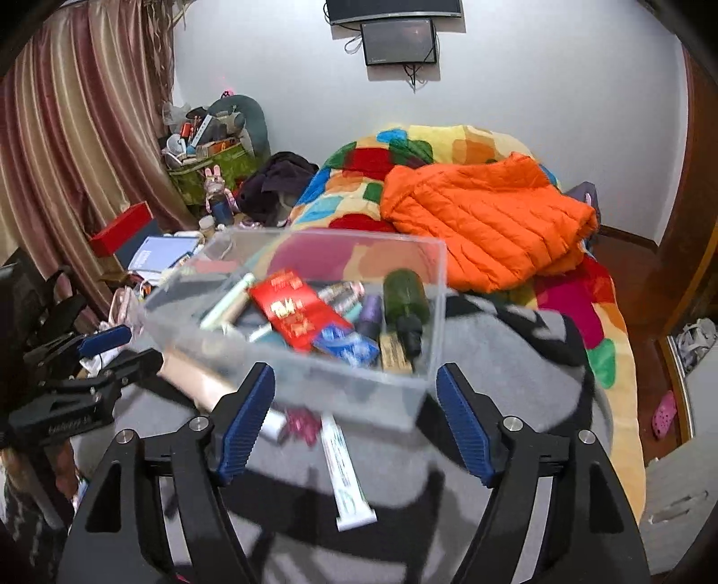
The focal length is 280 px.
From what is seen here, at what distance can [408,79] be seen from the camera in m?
1.201

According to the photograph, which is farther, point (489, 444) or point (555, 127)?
point (555, 127)

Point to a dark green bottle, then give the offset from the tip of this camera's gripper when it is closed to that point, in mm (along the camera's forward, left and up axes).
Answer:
[404,297], offset (116, -45, 38)

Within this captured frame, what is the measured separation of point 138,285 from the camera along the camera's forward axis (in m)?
0.729

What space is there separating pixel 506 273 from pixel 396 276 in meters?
0.248

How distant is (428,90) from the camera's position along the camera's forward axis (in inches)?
48.05

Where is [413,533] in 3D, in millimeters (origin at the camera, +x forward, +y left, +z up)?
(126, -39, -149)

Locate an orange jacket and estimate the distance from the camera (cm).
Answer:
[485,216], 45.6 cm

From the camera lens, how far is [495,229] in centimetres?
43.8

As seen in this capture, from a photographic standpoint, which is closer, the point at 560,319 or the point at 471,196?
the point at 560,319

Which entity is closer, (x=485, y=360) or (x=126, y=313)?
(x=485, y=360)

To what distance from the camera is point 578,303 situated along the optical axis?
403mm

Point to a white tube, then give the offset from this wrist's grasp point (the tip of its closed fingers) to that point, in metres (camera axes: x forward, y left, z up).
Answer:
[346, 472], offset (0.025, 0.005, -0.076)

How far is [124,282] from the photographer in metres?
0.810

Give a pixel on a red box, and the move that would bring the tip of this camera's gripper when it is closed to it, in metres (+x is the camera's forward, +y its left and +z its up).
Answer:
(121, 229), offset (0.664, 0.920, 0.310)

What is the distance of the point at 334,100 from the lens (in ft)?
4.585

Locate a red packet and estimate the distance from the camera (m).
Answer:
(292, 310), 0.266 m

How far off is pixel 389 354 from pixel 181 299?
0.217m

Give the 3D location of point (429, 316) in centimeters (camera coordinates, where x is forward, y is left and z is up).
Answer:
(24.0, -6.8, -1.6)

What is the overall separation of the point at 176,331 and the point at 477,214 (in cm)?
50.3

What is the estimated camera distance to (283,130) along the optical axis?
5.252 feet

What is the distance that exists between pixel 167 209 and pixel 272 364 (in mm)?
1904

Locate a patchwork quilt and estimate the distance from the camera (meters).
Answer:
(359, 180), 0.748 meters
